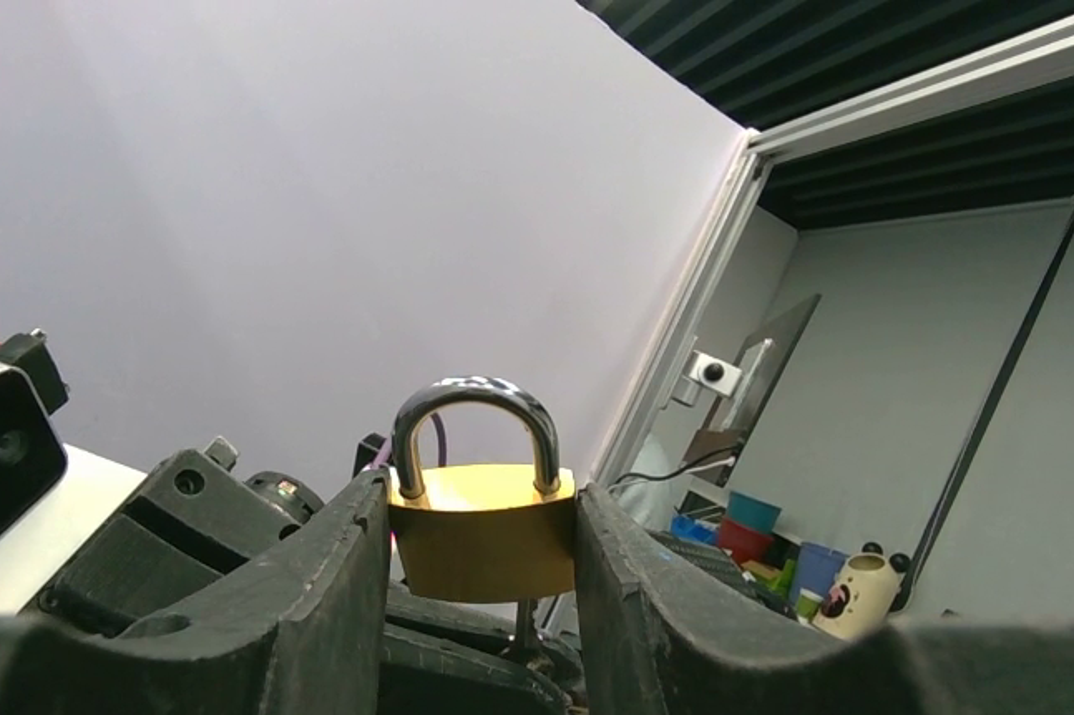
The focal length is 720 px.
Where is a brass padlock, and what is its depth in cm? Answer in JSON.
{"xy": [478, 515], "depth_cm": 12.8}
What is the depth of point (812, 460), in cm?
331.6
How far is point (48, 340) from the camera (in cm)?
72.0
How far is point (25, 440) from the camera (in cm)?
18.5
